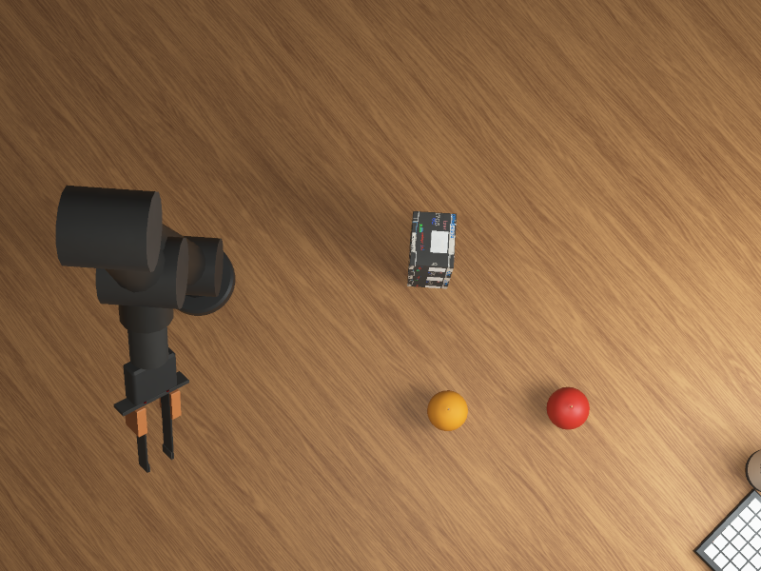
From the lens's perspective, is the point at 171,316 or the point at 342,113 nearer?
the point at 171,316

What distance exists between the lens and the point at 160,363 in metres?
1.624

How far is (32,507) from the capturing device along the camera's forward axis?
197.2 cm

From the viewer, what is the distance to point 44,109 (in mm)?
2071

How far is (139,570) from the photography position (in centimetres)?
195.7

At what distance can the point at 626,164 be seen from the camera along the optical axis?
205.7 cm

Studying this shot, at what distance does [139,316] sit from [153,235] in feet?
0.683

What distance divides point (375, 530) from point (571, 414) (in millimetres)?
338

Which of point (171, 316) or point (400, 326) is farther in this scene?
point (400, 326)

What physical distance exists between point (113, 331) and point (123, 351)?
0.113 ft

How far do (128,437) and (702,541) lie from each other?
870 millimetres

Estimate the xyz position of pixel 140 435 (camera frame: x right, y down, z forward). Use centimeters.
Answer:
(-30.7, 19.1, 168.5)

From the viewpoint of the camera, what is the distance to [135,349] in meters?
1.606

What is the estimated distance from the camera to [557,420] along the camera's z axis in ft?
6.383

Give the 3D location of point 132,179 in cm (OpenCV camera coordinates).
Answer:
(-38.5, -16.5, 205.3)

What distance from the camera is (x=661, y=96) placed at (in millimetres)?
2075

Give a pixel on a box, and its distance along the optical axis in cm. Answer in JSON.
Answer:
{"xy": [431, 249], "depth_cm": 184.3}

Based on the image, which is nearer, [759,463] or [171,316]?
[171,316]
